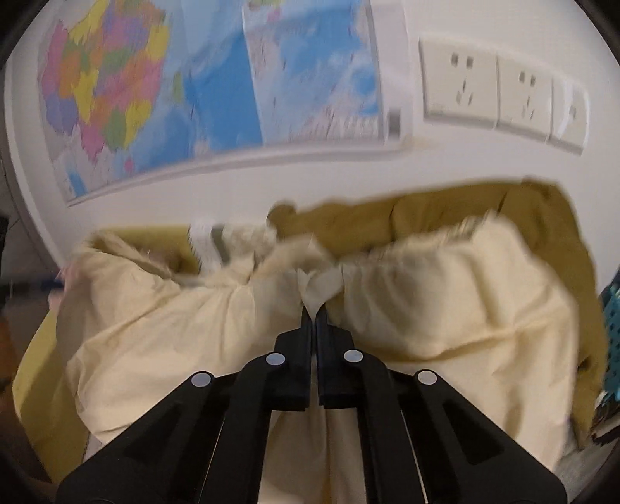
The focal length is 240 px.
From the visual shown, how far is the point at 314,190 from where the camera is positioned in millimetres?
258

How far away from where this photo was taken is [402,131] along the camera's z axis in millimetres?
195

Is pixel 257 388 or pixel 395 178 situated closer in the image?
pixel 257 388

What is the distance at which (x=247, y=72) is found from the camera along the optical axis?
0.19 m

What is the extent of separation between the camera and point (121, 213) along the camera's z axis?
39.5 centimetres

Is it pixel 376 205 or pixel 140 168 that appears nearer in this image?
pixel 376 205

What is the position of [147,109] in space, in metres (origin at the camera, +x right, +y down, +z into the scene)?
(-0.233, -0.209, 0.234)

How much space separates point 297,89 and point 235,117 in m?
0.08

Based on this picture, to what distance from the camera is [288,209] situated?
0.886ft

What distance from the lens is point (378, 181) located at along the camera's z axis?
0.753ft

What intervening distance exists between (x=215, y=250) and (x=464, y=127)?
385 mm

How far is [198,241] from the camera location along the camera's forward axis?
1.242ft

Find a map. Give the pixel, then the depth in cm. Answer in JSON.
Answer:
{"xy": [217, 78], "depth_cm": 19.9}

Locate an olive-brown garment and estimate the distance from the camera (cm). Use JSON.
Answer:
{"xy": [445, 209], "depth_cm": 19.9}

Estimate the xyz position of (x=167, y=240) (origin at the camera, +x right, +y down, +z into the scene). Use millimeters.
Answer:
(-268, -26, 392)

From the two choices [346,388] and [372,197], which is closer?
[346,388]

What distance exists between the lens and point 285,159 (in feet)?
0.82

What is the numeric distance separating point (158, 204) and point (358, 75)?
36.4cm

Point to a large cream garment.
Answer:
(445,294)

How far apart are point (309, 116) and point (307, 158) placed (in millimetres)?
47
